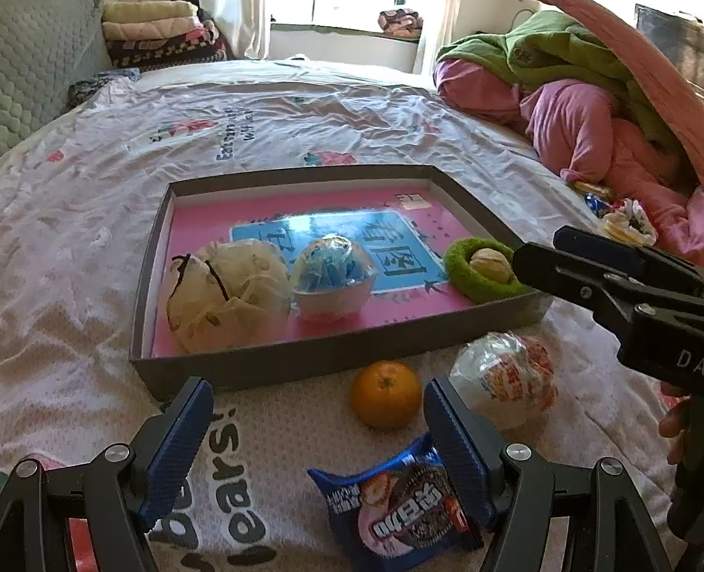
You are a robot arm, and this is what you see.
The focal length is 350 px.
Given the surface at (316, 10) and the crinkled red-and-white wrapped snack at (504, 377), the farther one from the lens is the surface at (316, 10).
Given the grey tray at (271, 369) and the blue cookie packet at (397, 515), the farther one from the lens is the grey tray.
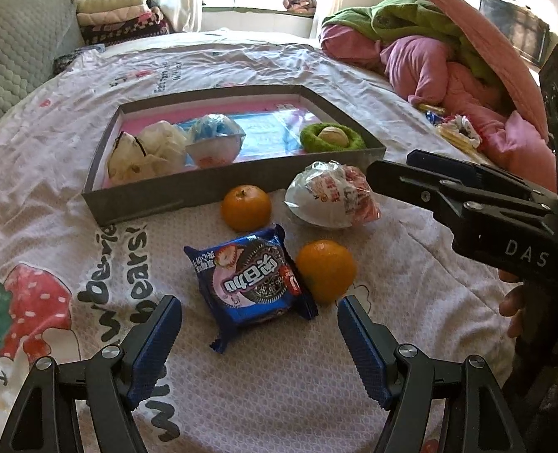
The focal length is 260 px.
Given the shallow grey tray at (182, 200) and the bedspread at (275, 394), the farther one from the lens is the shallow grey tray.
Given the pale crumpled packet at (145, 154) and the blue cookie packet at (253, 283), the farther one from the lens is the pale crumpled packet.
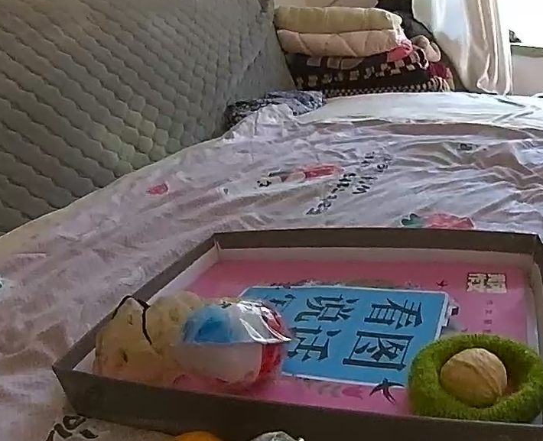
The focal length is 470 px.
Given the surface at (314, 12) and the surface at (268, 224), the farther one from the lens is the surface at (314, 12).
Given the surface at (65, 162) and the surface at (408, 279), the farther one from the lens is the surface at (65, 162).
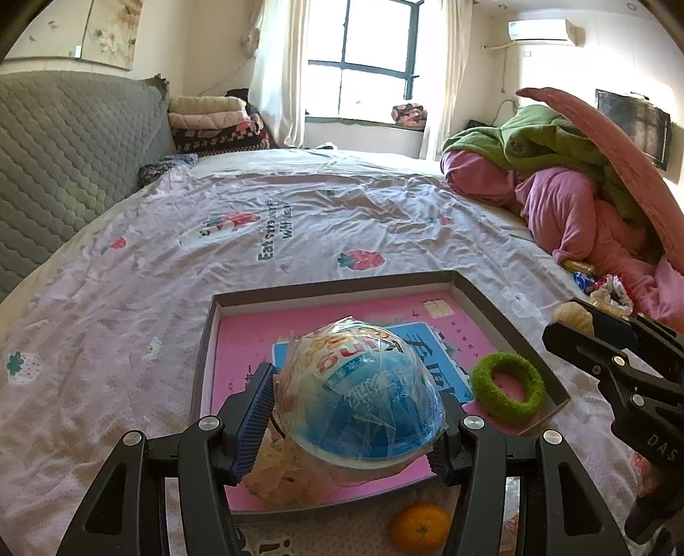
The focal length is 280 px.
Given the bed at (168, 267) and the plastic-wrapped blue snack cup at (367, 393), the farther one from the lens is the bed.
Given the surface at (293, 160) and the shallow box at (470, 286), the farther one from the lens is the surface at (293, 160).
